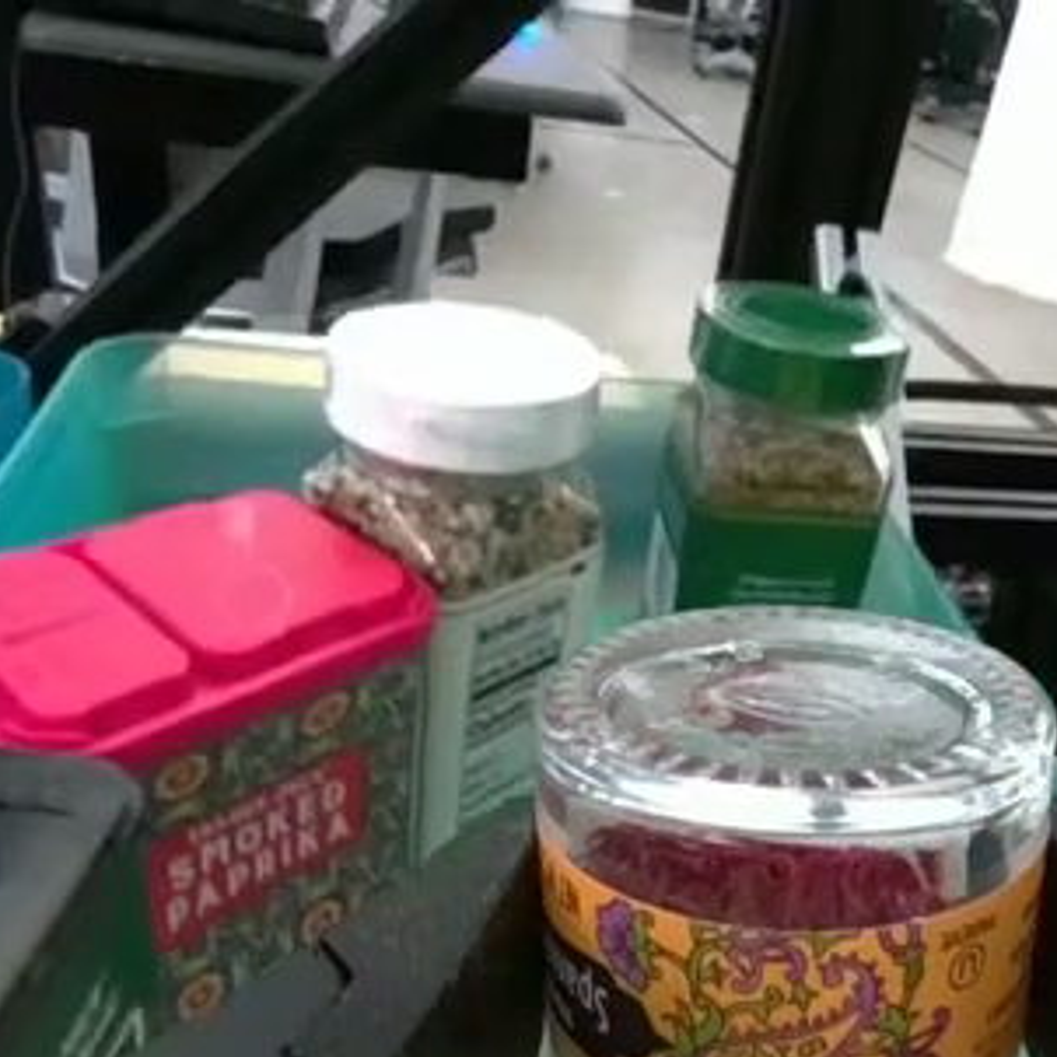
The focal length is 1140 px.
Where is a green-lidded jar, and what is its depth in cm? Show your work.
Pixel: (792, 435)
Edges: (665, 442), (899, 450)
Size in pixels = √((899 - 665)² + (450 - 442)²) = 234 px
Real size ≈ 5.0 cm
Depth = focal length × real size / size in pixels = 1140 × 5.0 / 234 = 24.4 cm
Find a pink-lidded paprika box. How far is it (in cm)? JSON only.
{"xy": [183, 705], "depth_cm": 14.7}
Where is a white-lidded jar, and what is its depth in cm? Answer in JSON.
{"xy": [463, 460], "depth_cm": 17.5}
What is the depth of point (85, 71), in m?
0.642
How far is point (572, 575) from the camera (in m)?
0.202
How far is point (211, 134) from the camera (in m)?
0.674
